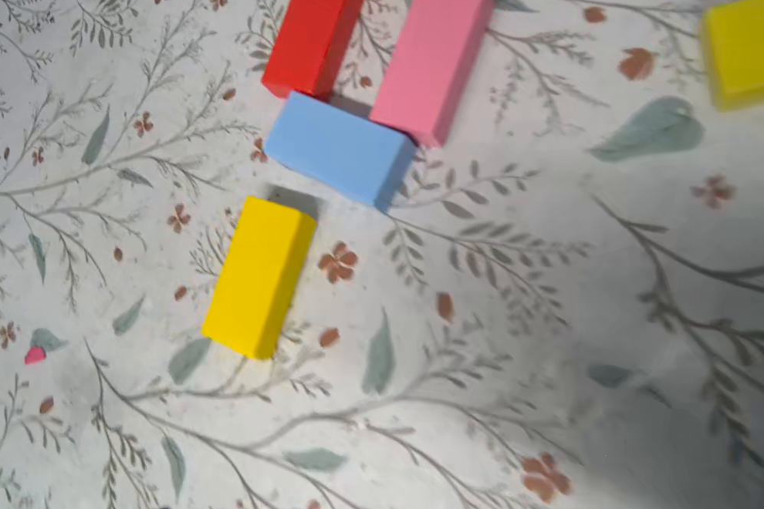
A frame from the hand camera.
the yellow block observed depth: 21.8 cm.
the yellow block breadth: 3.3 cm.
